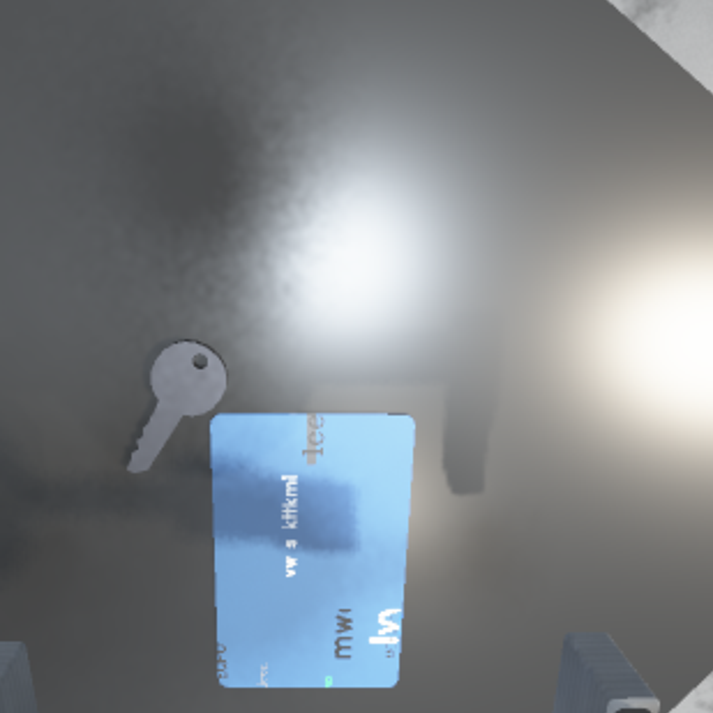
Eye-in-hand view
Input: Quick one: depth of the card seen at (310, 548)? Use a full sentence.
Output: Judging by eye, the card seen at (310, 548) is 17.0 centimetres from the camera.
Input: Estimate depth: the key seen at (178, 395). Use a full sentence.
Output: The key seen at (178, 395) appears at a camera distance of 15.5 centimetres.
Input: Report the point-to-point distance between the key seen at (178, 395) and the card seen at (310, 548). Use a full sentence.
Output: The direct distance between the key seen at (178, 395) and the card seen at (310, 548) works out to 5.6 centimetres.
